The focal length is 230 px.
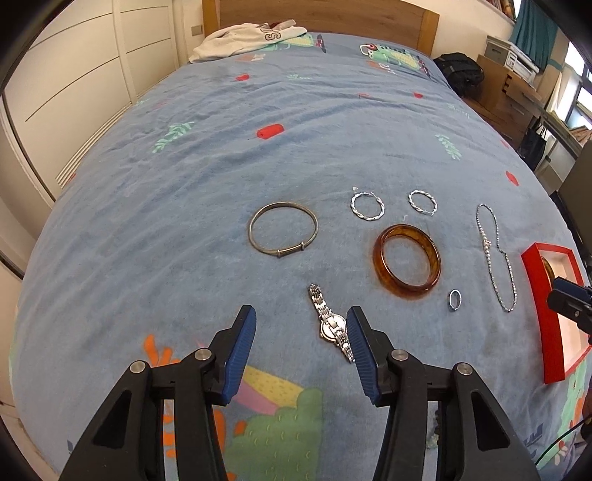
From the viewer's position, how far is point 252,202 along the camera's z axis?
9.53 inches

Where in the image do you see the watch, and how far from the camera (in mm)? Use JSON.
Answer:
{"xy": [330, 326], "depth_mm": 181}

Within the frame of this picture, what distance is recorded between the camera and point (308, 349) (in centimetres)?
17.1

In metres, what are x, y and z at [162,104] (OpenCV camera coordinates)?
(-0.370, -0.395, 0.429)

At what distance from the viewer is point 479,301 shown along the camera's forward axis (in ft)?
0.613

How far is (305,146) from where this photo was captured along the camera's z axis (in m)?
0.299

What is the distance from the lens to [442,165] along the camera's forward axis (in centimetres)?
30.6

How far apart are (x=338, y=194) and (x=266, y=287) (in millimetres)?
134

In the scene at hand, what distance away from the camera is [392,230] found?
8.66 inches

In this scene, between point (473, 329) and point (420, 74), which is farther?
point (420, 74)

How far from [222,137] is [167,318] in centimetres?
27.6

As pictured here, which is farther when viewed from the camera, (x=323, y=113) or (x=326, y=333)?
(x=323, y=113)

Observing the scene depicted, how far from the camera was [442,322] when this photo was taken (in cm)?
18.0

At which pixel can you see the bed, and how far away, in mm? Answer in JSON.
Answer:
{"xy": [185, 222], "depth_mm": 224}

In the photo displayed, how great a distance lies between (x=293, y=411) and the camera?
0.474ft

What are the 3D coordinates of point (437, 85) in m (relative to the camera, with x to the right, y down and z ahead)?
(0.659, -0.800, 0.723)

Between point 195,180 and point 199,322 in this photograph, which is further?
point 195,180

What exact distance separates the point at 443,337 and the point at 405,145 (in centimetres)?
30.2

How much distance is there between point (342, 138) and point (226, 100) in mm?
284
